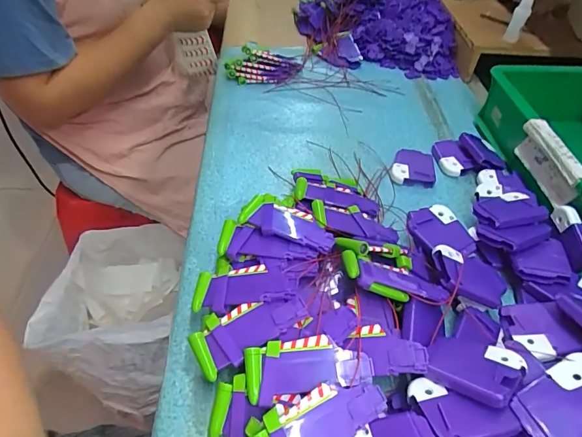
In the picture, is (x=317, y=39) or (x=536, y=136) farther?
(x=317, y=39)

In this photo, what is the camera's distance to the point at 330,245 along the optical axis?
351 mm

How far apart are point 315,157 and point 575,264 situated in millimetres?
293

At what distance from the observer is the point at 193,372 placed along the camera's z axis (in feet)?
1.060

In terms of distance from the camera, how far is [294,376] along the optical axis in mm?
287

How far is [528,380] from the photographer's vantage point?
10.99 inches

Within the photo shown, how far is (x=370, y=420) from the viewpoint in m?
0.274

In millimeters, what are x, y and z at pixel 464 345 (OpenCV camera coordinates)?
(135, 98, 312)

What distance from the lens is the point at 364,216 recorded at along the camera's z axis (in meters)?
0.419

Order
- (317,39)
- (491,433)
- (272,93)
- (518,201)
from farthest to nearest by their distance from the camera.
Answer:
(317,39)
(272,93)
(518,201)
(491,433)

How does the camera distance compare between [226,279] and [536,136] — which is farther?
[536,136]

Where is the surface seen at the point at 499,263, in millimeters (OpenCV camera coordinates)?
(206, 44, 398)

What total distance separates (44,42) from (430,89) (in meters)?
0.569

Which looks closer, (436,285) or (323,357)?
(323,357)

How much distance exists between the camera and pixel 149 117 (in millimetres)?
754

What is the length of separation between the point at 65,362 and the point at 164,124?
1.476 feet

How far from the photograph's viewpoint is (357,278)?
1.036ft

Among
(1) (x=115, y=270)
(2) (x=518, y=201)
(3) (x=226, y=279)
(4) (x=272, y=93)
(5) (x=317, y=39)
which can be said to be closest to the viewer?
(3) (x=226, y=279)

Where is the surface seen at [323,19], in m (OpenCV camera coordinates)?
(0.057, -0.355, 0.718)

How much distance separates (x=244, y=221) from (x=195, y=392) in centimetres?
14.8

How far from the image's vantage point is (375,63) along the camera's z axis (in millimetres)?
666

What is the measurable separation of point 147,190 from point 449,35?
580 millimetres

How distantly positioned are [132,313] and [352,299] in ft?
1.883
